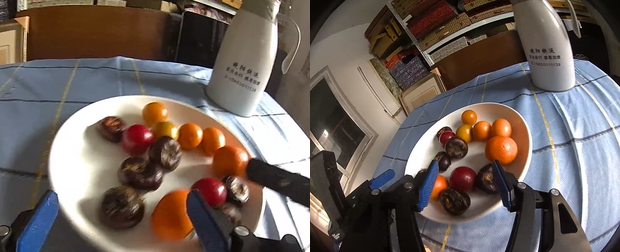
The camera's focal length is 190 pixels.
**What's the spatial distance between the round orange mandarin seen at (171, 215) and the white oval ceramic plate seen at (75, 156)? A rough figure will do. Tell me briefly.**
Best guess: 128 mm.

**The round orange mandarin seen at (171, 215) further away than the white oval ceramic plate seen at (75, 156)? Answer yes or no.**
No

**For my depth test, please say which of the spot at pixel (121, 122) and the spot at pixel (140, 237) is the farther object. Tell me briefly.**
The spot at pixel (121, 122) is further.

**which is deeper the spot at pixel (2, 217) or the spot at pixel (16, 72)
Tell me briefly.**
The spot at pixel (16, 72) lies farther out.

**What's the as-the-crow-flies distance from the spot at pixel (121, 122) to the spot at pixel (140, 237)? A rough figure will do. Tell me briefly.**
Roughly 149 mm.

